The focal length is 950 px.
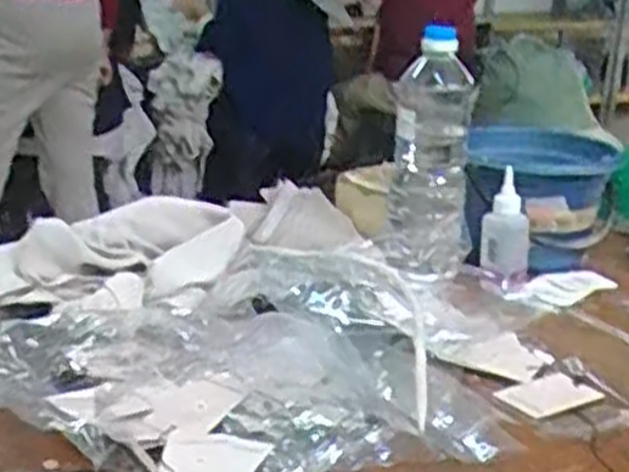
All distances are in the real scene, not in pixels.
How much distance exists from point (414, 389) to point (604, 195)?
1.480ft

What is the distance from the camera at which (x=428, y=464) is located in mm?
666

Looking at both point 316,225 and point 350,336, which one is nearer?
point 350,336

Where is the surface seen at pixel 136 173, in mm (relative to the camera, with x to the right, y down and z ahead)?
(-526, -186, 2784)

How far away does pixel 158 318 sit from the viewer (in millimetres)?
757

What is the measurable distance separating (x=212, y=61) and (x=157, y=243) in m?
1.835

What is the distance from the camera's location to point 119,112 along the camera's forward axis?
7.759ft

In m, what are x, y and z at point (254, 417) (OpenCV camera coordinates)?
(-0.045, 0.136, 0.706)

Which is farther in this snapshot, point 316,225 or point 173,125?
point 173,125

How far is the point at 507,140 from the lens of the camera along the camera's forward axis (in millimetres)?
1111

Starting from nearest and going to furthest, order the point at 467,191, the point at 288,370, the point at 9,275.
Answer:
the point at 288,370 < the point at 9,275 < the point at 467,191

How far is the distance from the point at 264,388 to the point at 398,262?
0.295 m

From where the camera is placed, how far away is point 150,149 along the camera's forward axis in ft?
9.107

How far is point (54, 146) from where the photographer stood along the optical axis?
212.9 cm

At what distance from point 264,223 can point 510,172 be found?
10.31 inches

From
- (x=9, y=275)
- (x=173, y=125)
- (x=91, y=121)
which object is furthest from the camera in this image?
(x=173, y=125)

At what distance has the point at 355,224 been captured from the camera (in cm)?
111.7

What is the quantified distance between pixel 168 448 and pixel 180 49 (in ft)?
6.763

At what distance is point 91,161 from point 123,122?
0.204 meters

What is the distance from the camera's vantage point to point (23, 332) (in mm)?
705

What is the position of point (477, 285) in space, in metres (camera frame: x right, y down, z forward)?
(0.164, 0.050, 0.964)

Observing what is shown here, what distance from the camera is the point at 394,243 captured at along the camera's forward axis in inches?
38.74

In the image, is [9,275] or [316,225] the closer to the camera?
[9,275]
